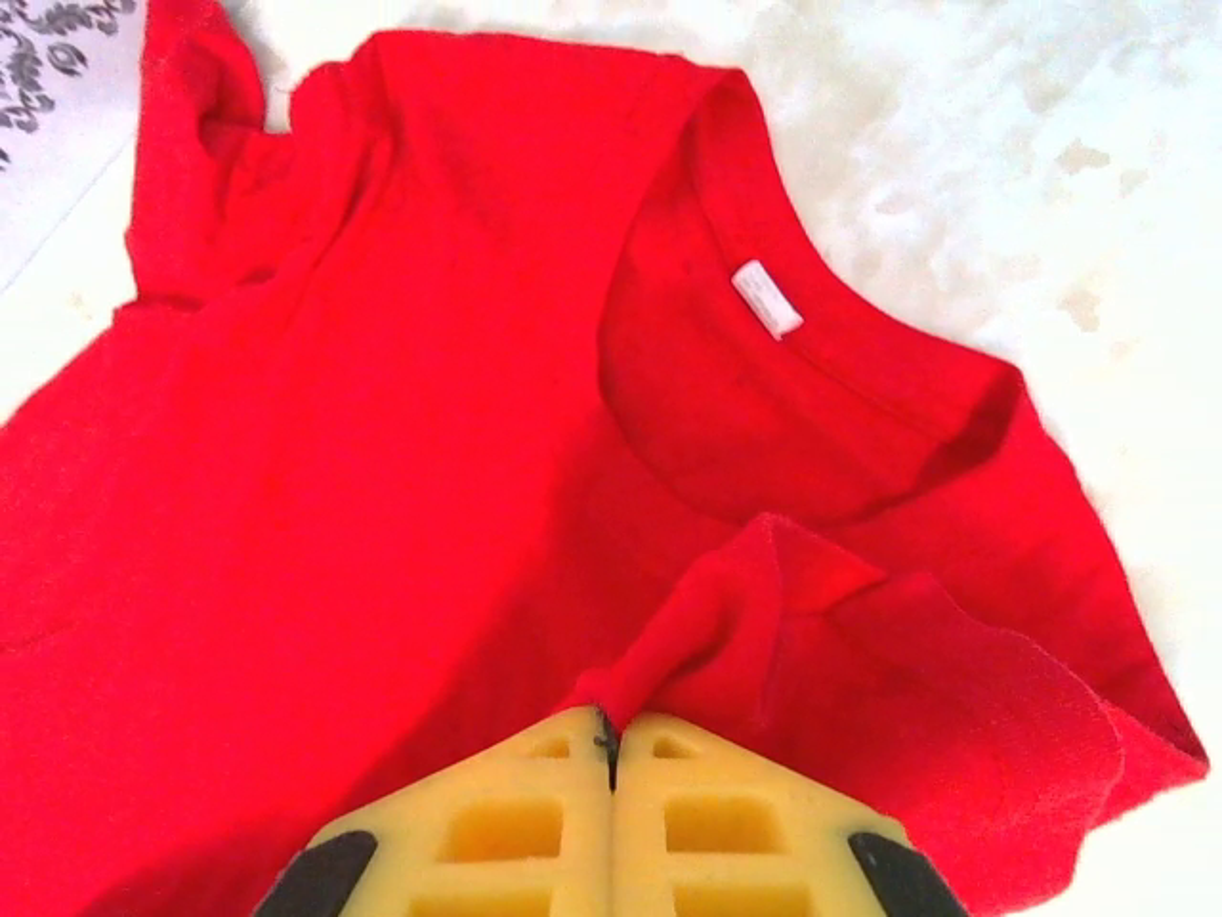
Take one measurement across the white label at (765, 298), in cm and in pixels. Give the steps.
Physical size ≈ 2.7 cm
Endpoints: (741, 267), (790, 331)
Size in pixels = √((790 - 741)² + (331 - 267)²) = 81 px
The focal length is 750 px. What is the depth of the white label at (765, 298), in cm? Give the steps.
Distance from the camera = focal length · physical size / size in pixels = 750 · 2.7 / 81 = 25.0 cm
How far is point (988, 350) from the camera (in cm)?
22.6
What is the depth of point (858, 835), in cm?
6.3
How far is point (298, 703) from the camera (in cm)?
28.1
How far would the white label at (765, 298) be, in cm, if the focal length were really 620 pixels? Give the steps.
Distance from the camera = focal length · physical size / size in pixels = 620 · 2.7 / 81 = 20.7 cm
